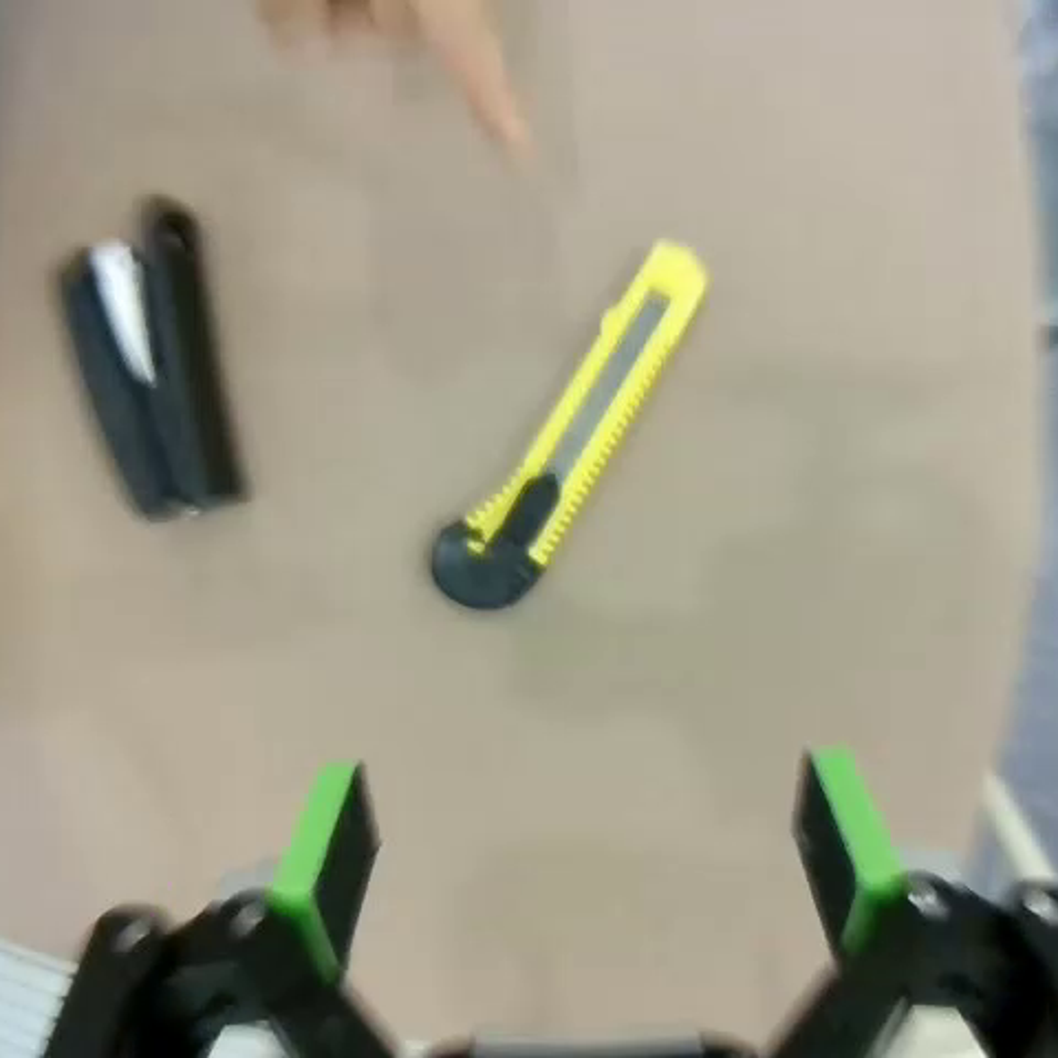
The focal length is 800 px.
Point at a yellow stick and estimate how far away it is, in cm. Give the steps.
Position in the image: (574, 430)
Endpoints: (455, 601), (704, 267)
Size in pixels = √((704 - 455)² + (601 - 267)²) = 417 px
Actual size ≈ 14.7 cm
Depth = focal length · actual size / size in pixels = 800 · 14.7 / 417 = 28.2 cm
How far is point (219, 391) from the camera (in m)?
0.268
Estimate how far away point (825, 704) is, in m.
0.292
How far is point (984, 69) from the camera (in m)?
0.265
